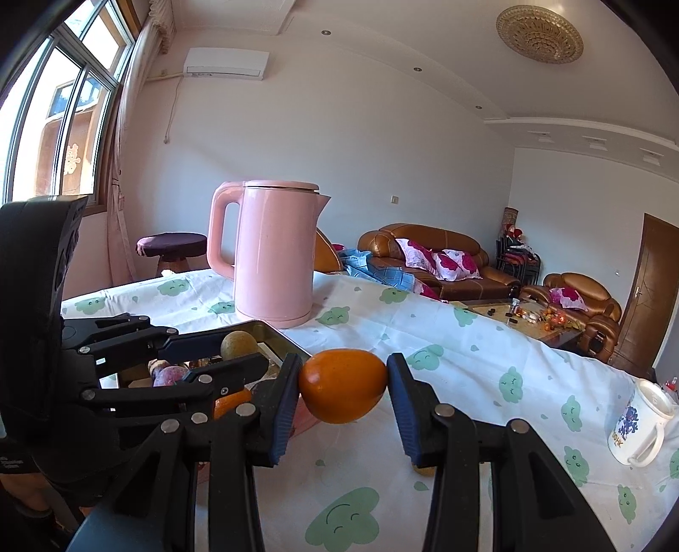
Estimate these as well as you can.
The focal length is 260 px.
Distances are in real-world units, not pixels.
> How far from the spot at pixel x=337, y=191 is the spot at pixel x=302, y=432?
About 2.60 meters.
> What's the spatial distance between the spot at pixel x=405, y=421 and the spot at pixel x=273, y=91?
About 2.76 meters.
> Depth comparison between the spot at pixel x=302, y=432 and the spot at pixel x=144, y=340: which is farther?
The spot at pixel x=302, y=432.
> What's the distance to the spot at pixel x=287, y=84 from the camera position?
About 1.91 meters.
